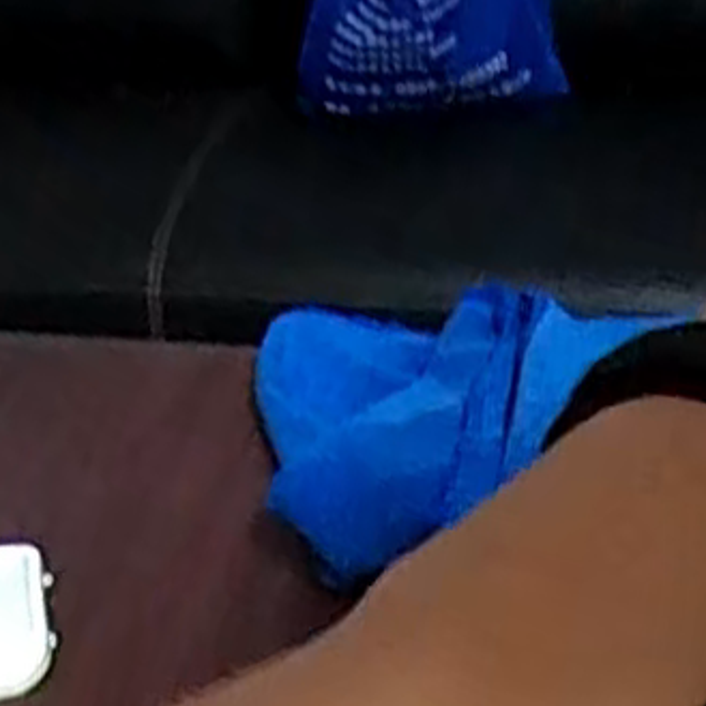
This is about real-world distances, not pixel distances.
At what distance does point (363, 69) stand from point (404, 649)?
53.79 inches

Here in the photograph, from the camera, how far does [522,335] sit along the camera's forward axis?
0.487m

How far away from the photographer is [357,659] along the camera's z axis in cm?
20.1

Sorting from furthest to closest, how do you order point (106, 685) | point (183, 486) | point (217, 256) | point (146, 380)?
point (217, 256)
point (146, 380)
point (183, 486)
point (106, 685)

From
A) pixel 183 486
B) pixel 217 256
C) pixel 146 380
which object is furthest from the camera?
pixel 217 256

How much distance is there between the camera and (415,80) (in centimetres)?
154.7

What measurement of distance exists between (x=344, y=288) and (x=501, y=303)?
3.074 feet

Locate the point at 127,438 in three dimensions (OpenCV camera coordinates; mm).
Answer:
(-87, 34, 566)

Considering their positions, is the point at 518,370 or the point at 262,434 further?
the point at 262,434

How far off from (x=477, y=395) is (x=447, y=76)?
3.671ft

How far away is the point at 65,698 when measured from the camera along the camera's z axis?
0.455m

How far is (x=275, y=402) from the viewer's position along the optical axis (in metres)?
0.553

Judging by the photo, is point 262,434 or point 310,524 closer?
point 310,524

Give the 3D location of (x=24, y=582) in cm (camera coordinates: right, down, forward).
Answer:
(-10.9, 7.7, 48.6)

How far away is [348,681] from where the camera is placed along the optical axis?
7.80 inches

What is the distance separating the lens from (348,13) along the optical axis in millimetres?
1484

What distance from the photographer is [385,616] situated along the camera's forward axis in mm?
211

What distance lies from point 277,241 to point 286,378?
0.893 meters

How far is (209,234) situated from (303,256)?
0.097m

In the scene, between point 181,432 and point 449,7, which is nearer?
point 181,432

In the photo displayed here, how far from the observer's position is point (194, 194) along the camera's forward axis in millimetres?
1414

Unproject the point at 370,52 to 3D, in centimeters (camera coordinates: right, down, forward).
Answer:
(1.9, -30.4, 151.2)
